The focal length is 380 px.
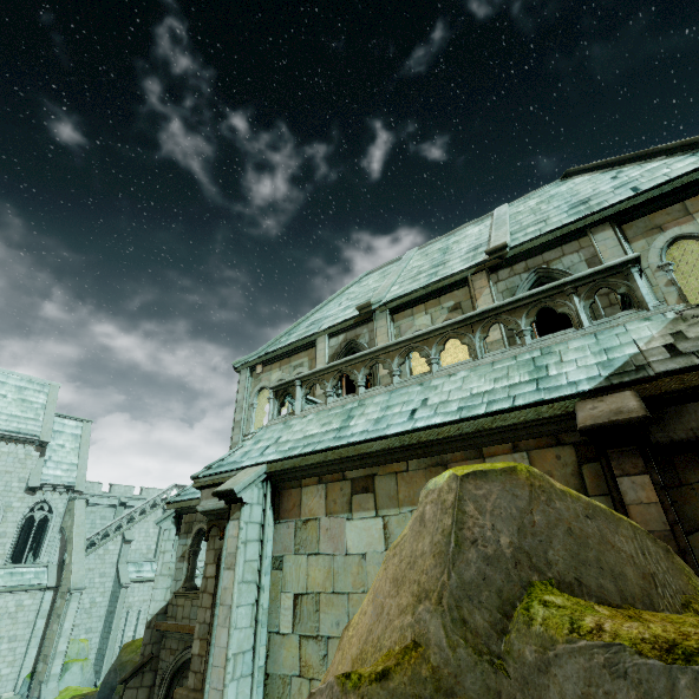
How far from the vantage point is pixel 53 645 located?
78.3ft

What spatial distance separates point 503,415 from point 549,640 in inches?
139

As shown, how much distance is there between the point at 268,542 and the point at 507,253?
945 cm

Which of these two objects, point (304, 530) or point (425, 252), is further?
point (425, 252)

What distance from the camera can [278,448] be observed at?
8797mm

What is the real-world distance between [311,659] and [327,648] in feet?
1.32

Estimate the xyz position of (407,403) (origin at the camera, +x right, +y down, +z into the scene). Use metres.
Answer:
(1.19, 1.08, 7.61)

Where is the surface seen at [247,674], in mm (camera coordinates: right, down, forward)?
(-1788, 5729, 6755)

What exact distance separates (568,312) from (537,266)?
11.7 feet

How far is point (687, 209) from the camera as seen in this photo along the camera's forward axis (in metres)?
8.44

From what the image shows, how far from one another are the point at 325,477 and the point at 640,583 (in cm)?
551

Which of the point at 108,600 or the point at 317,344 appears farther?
the point at 108,600

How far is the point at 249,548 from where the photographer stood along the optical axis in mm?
7578

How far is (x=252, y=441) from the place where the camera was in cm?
1020

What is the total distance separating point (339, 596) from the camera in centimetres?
662

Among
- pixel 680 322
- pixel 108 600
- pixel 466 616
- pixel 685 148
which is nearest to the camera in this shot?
pixel 466 616

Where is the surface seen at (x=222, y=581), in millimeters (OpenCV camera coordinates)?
(-2432, 4467, 7379)

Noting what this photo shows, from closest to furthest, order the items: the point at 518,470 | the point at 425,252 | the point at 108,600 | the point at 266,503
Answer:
the point at 518,470 → the point at 266,503 → the point at 425,252 → the point at 108,600

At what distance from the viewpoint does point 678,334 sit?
5276 millimetres

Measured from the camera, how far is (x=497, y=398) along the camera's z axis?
6117 millimetres

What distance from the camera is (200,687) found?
306 inches

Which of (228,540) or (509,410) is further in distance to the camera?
(228,540)

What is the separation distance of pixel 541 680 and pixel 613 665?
524mm
